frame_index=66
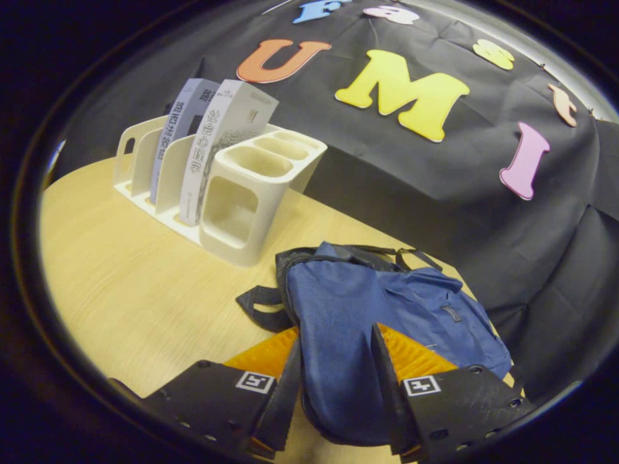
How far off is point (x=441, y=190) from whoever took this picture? Roughly 507 millimetres.
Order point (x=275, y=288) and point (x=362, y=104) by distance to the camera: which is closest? point (x=275, y=288)
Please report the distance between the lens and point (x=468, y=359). 161 millimetres or so.
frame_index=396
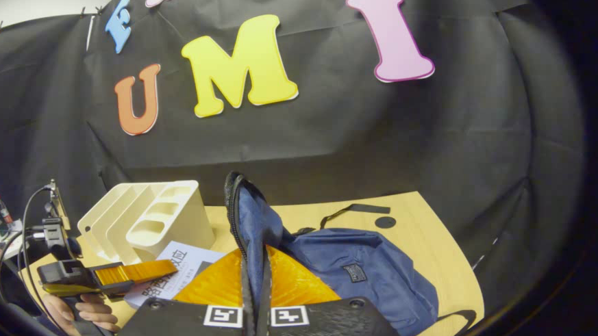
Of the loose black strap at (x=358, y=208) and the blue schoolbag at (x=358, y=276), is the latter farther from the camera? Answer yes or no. no
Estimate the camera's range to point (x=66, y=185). About 655 millimetres.
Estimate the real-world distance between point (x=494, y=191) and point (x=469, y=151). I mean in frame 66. They're about 154 millimetres apart.
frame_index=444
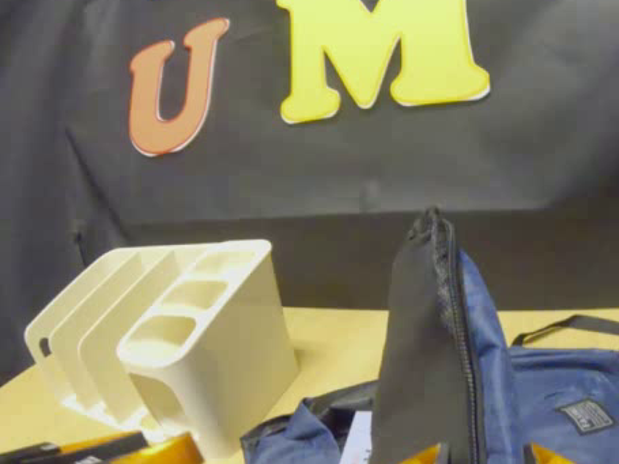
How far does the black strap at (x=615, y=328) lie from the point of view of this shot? 468 millimetres, roughly.
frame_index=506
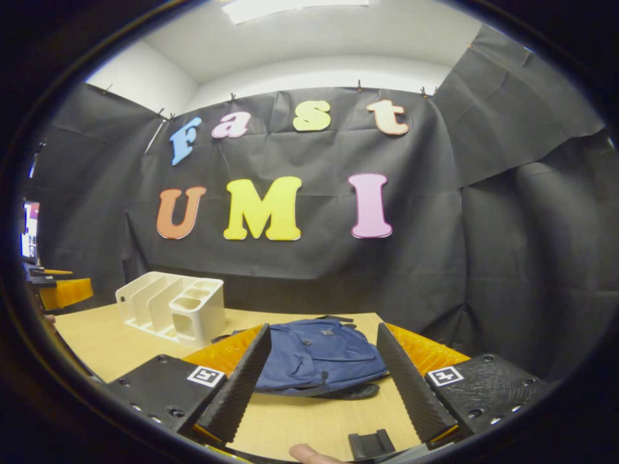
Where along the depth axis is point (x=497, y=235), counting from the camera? Roughly 464 millimetres from the viewpoint.
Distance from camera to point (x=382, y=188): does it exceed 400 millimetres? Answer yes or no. yes
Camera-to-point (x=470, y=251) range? I'd estimate 588 millimetres.
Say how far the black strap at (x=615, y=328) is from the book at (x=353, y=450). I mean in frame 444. About 404 millimetres.
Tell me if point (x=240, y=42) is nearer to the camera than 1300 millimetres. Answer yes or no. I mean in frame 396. yes
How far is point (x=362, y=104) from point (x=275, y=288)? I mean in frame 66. Close to 607 millimetres.
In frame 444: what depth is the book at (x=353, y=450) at Its depth is about 316 millimetres.
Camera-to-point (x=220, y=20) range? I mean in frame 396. Roughly 538 millimetres from the viewpoint.
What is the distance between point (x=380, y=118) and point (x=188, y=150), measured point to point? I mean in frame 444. 432 millimetres or so.
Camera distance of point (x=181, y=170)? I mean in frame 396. The camera is 726 millimetres from point (x=181, y=170).
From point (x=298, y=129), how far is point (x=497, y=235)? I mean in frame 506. Around 998 millimetres, point to point.
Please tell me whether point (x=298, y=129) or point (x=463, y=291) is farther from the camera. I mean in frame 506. Point (x=298, y=129) sits farther back.
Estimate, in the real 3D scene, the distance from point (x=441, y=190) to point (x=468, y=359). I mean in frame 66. 506 millimetres or so.
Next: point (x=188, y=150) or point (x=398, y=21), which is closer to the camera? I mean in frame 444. Closer: point (x=398, y=21)
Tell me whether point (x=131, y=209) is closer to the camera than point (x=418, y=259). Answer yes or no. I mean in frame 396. no
